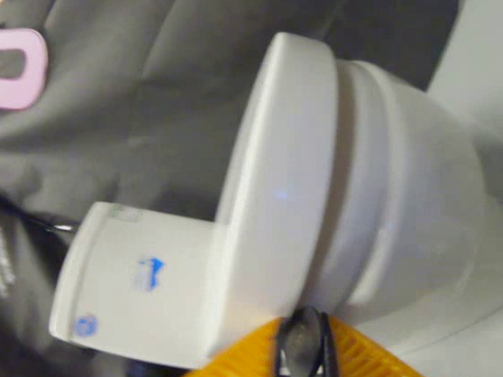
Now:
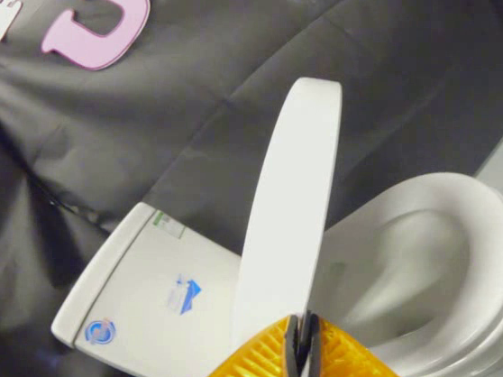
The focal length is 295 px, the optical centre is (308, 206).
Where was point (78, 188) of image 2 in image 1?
[62, 209]
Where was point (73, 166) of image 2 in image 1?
[52, 192]
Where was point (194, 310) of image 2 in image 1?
[161, 285]
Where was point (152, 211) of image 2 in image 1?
[109, 206]
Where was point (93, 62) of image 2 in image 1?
[23, 102]
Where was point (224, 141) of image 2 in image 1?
[157, 118]
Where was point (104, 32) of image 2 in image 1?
[18, 75]
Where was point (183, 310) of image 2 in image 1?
[150, 287]
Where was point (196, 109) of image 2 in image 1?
[121, 101]
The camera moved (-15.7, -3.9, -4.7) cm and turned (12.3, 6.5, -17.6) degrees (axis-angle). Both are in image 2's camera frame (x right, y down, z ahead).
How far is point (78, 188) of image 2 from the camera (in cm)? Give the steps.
Match in image 1: (62, 209)
Lens distortion: too large to triangulate
Depth by eye ~ 62.5 cm
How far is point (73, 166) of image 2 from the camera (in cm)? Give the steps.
Match in image 1: (52, 192)
Lens distortion: too large to triangulate
Depth by eye ~ 60.9 cm
